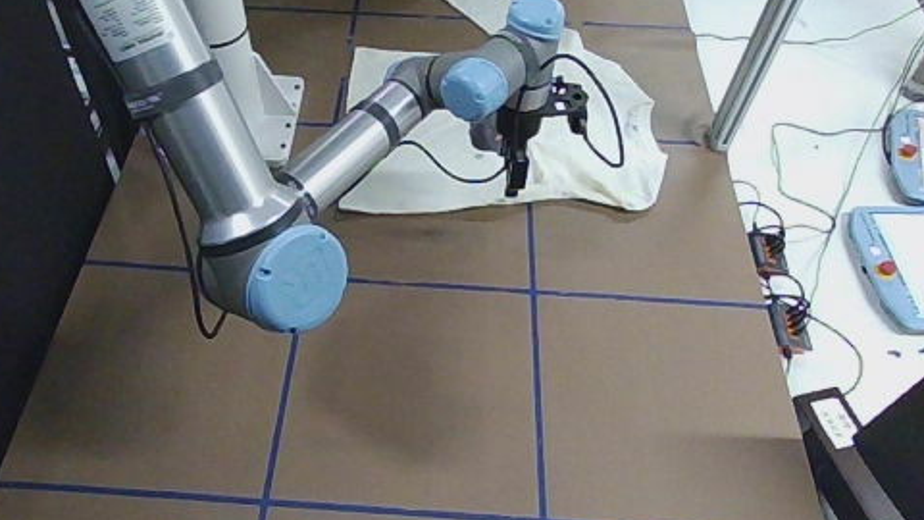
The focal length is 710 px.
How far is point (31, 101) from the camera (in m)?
1.133
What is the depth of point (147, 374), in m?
1.147
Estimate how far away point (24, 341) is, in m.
1.187
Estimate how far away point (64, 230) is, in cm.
129.2
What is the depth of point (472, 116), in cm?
91.4
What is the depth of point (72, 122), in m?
1.283
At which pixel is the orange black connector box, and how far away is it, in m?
(767, 247), 1.383 m
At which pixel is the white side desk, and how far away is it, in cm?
(805, 135), 162.1 cm
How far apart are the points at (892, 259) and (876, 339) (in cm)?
16.9
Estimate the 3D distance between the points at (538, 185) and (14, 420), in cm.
98.5
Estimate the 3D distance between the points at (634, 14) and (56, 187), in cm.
134.9
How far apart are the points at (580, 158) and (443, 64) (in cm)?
54.2
